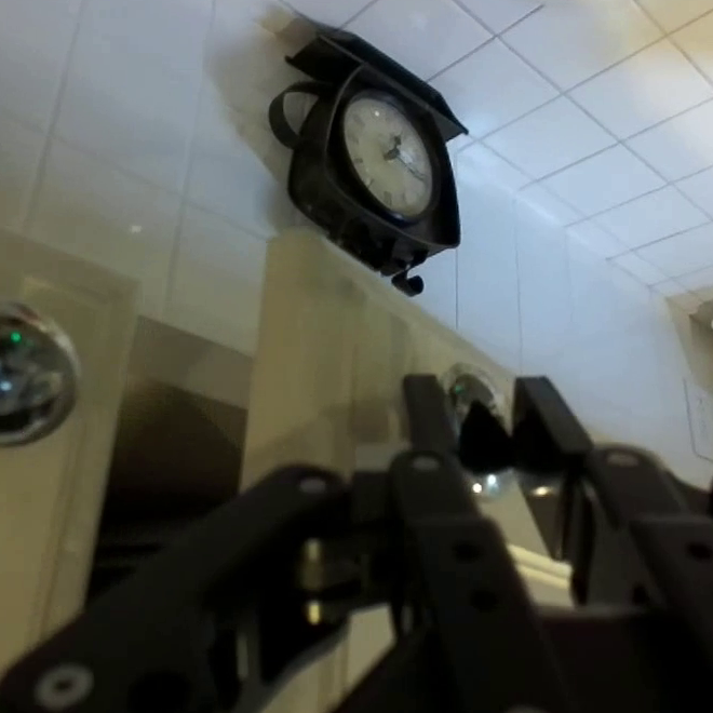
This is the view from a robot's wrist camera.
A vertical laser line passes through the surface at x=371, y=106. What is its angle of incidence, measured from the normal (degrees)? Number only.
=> 78
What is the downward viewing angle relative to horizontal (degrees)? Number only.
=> 23
